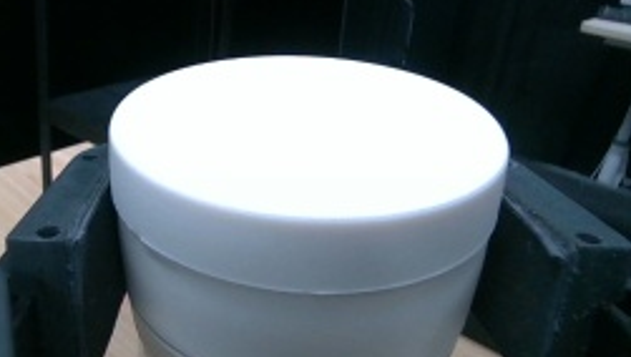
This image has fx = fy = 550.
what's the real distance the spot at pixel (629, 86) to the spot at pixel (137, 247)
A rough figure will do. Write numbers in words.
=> One thousand seven hundred eighty-eight millimetres.
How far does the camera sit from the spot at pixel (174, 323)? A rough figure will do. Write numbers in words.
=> Seventy-one millimetres.
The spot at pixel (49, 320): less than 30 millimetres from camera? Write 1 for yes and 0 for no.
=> 0
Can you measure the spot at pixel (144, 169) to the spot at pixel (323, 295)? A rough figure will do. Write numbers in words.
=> Twenty-six millimetres.
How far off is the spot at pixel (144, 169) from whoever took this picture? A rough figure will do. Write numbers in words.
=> Sixty-five millimetres.
